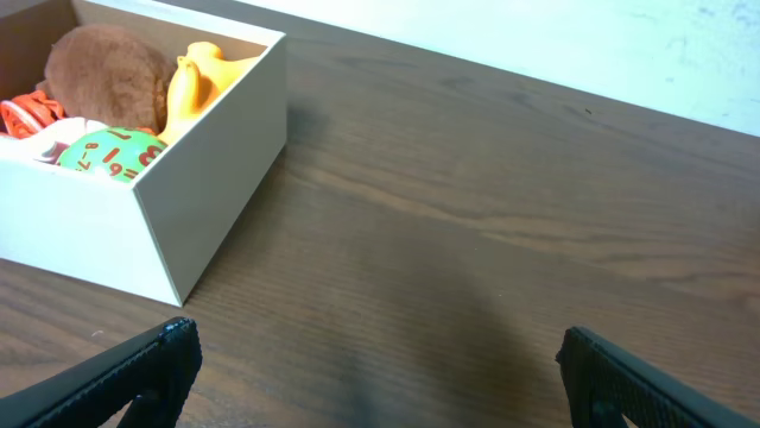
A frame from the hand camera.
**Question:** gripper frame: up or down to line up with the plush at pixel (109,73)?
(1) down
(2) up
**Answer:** (2) up

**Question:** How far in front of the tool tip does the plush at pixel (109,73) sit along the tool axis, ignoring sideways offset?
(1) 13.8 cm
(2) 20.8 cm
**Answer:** (2) 20.8 cm

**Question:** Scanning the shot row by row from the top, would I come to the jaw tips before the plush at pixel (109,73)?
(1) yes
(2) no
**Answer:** (2) no

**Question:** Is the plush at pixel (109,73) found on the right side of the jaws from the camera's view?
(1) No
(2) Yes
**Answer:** (1) No

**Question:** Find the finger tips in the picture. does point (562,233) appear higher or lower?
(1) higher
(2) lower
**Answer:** (1) higher

